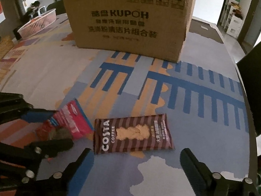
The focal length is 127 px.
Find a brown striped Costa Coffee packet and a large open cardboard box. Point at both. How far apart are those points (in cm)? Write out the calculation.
Brown striped Costa Coffee packet: at (133, 136), depth ≈ 14.2 cm
Large open cardboard box: at (131, 22), depth ≈ 16.5 cm
Offset across the image ≈ 17.4 cm
Depth offset = 16.5 - 14.2 = 2.3 cm
Total distance = sqrt(offset across the image^2 + depth offset^2) = sqrt(17.4^2 + 2.3^2) = 17.6 cm
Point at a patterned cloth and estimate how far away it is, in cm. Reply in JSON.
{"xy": [156, 178], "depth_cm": 12.8}
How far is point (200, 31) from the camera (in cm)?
31.7
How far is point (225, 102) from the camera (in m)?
0.176
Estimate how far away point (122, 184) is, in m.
0.124
